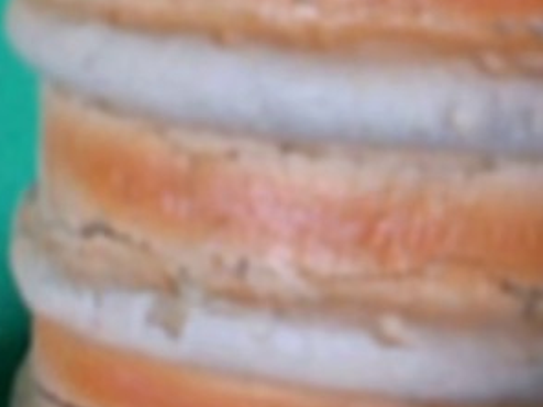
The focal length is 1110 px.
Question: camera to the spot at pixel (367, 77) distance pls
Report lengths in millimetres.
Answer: About 75 millimetres.

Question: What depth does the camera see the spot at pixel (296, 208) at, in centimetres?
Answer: About 7.9 centimetres.

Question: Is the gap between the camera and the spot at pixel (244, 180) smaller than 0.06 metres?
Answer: No.

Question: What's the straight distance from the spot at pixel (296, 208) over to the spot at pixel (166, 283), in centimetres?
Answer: About 1.2 centimetres.

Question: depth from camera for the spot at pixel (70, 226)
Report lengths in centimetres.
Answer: About 9.0 centimetres.

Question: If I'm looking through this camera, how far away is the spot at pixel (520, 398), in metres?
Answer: About 0.080 metres.

